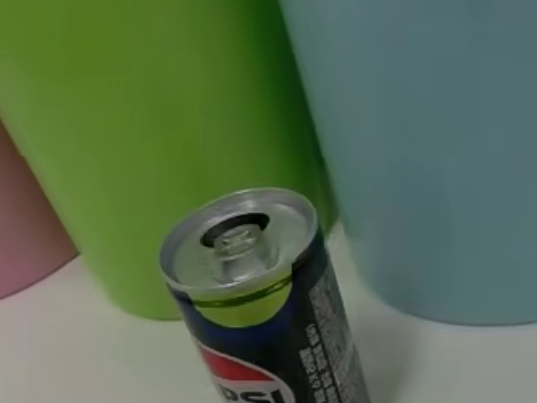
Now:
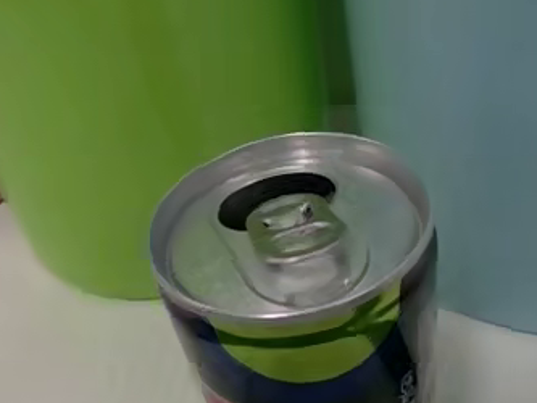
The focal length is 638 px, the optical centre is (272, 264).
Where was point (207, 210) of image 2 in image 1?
[195, 239]
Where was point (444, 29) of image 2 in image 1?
[358, 115]
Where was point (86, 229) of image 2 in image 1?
[137, 268]
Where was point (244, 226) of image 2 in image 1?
[213, 244]
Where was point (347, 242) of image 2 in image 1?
[267, 246]
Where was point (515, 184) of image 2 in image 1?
[424, 215]
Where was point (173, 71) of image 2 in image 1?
[191, 152]
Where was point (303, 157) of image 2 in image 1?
[250, 203]
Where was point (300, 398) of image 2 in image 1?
[244, 339]
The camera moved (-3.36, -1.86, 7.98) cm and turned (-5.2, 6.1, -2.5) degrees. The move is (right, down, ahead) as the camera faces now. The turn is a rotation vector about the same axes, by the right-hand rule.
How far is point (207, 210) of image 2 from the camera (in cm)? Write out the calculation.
Same point in image 1: (195, 239)
Lens distortion: small
Without the rotation = (195, 239) rotated by (5.2, -6.1, 2.5) degrees = (126, 175)
Disparity in x = 126 - 207 = -81 px
Pixels from centre = 126 - 272 = -146 px
Depth = (focal length * move right - pixels from centre * move ahead) / disparity = (638 * (-3.36) - (-146) * 7.98) / (-81) = (-2143.68 - (-1165.08)) / (-81) = -978.6 / (-81) = 12.1 cm
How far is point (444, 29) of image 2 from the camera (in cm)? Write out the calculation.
Same point in image 1: (358, 115)
Lens distortion: small
Without the rotation = (358, 115) rotated by (5.2, -6.1, 2.5) degrees = (299, 57)
Disparity in x = 299 - 444 = -145 px
Pixels from centre = 299 - 272 = 27 px
Depth = (focal length * move right - pixels from centre * move ahead) / disparity = (638 * (-3.36) - 27 * 7.98) / (-145) = (-2143.68 - 215.46) / (-145) = -2359.14 / (-145) = 16.3 cm
